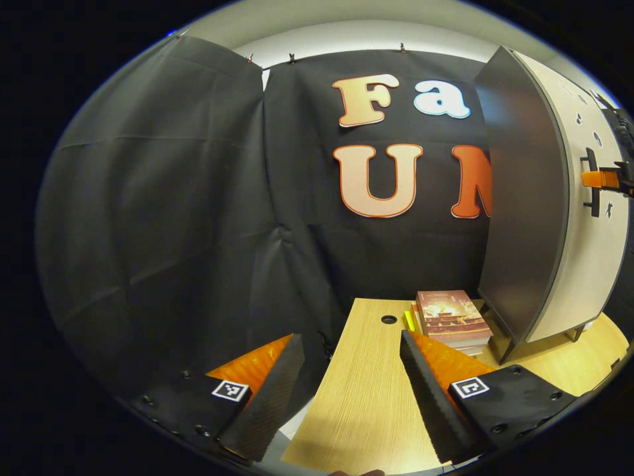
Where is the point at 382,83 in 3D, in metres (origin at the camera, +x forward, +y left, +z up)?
(0.652, -0.235, 0.758)

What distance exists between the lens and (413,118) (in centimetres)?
65.2

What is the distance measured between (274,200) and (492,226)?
31.04 inches

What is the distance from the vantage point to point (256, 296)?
72.7cm

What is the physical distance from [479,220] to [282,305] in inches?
34.16

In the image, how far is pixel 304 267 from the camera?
906 millimetres

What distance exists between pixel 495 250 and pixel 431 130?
22.02 inches

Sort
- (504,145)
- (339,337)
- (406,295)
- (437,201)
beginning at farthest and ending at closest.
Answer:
(339,337), (406,295), (437,201), (504,145)

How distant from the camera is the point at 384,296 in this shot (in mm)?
868

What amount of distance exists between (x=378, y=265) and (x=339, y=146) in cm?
56.9

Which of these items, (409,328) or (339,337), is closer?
(409,328)

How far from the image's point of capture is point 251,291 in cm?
71.4

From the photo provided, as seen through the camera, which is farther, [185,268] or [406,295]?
[406,295]

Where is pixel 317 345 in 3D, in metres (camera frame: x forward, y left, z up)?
(0.938, 0.017, -0.599)

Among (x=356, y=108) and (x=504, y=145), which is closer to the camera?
(x=504, y=145)

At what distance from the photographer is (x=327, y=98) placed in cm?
73.4

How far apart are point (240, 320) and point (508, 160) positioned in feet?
3.23

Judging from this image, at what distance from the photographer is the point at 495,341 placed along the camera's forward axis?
40.5 centimetres

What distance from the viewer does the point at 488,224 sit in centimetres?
63.1

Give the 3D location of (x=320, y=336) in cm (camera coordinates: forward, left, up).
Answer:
(95.9, 0.0, -55.2)

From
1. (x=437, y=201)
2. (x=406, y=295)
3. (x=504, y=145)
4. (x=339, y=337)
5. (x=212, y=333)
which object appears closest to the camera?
(x=504, y=145)

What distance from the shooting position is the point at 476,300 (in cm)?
70.1

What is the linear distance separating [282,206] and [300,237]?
16.3 centimetres
